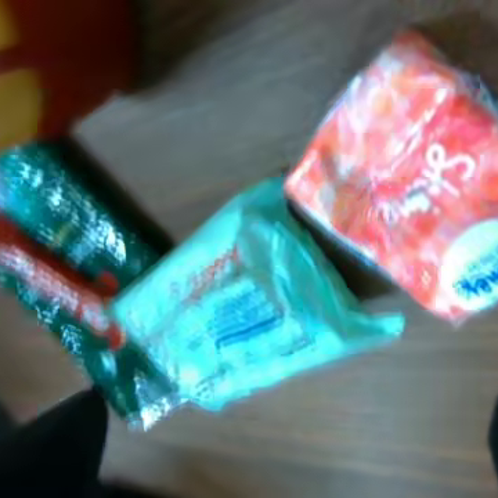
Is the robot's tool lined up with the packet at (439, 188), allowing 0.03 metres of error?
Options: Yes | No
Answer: No
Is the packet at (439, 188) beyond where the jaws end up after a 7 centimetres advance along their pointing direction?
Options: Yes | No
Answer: No
